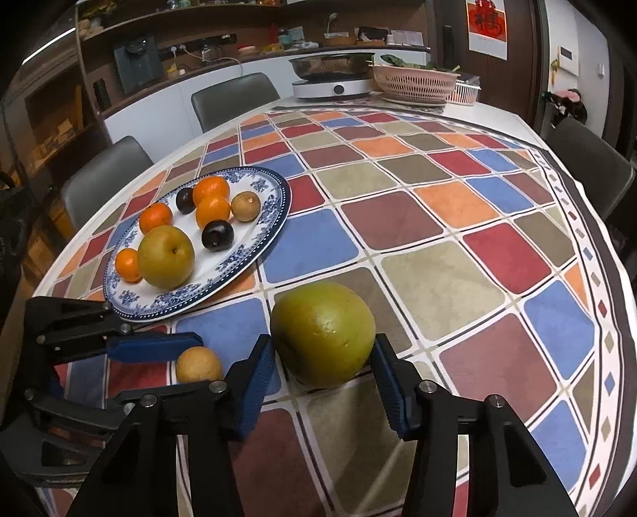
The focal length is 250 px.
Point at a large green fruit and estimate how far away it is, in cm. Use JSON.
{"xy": [325, 334], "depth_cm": 9.1}
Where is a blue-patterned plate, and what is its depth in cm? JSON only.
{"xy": [275, 207], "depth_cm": 20.5}
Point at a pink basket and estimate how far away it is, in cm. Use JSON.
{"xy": [414, 81], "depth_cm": 40.8}
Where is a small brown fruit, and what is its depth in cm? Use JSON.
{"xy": [198, 364], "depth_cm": 10.9}
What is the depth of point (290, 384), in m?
0.121
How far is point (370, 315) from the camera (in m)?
0.107
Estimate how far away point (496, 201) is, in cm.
20.3
